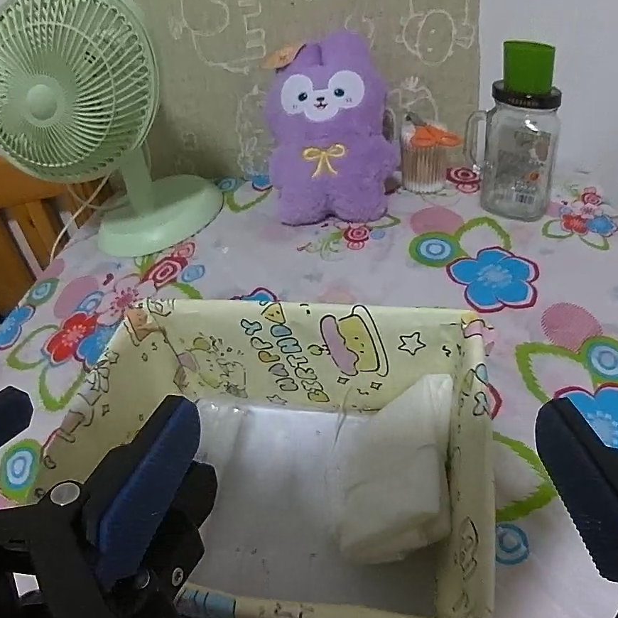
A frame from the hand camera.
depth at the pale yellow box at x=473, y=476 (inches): 6.0
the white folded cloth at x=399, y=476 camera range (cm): 18.3
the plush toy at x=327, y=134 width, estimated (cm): 12.5
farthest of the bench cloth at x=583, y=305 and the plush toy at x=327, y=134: plush toy
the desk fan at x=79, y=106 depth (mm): 311
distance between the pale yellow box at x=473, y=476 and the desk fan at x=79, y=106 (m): 0.412
